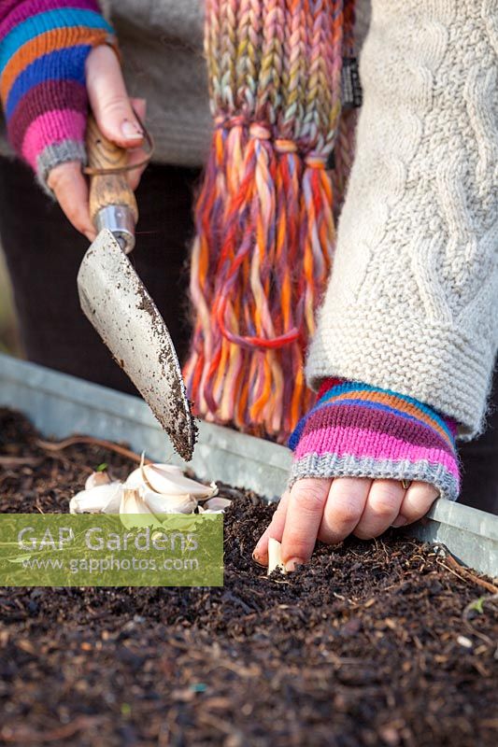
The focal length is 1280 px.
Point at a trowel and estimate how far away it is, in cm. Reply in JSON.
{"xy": [128, 296], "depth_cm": 78.0}
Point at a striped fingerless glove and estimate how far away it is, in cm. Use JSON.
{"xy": [375, 439], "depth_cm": 72.6}
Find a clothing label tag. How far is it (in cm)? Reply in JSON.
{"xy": [350, 84], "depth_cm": 86.8}
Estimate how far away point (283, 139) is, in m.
0.851
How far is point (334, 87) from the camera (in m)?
0.847
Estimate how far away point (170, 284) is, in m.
1.062
